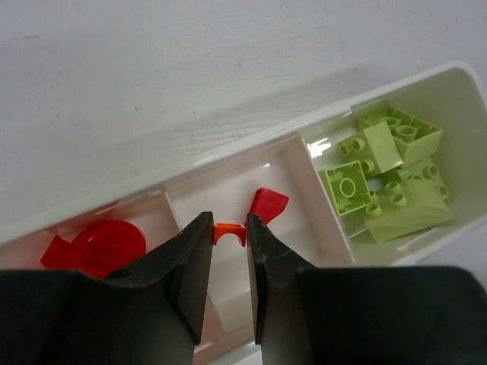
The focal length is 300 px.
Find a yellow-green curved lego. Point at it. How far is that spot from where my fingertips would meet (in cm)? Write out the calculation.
Where the fingertips would meet: pixel (233, 219), depth ≈ 14.9 cm
Yellow-green curved lego: pixel (406, 207), depth ≈ 18.3 cm
Forward = object depth - fingertip depth = 18.3 - 14.9 = 3.4 cm
Right of the fingertips ≈ 10.6 cm
Down from the fingertips ≈ -0.4 cm
Total distance = √(forward² + right² + down²) = √(3.4² + 10.6² + (-0.4)²) = 11.1 cm
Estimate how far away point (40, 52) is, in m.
0.193
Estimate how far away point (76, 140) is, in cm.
19.2
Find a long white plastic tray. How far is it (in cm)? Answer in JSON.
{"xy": [281, 157], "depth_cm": 21.0}
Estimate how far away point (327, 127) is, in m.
0.190
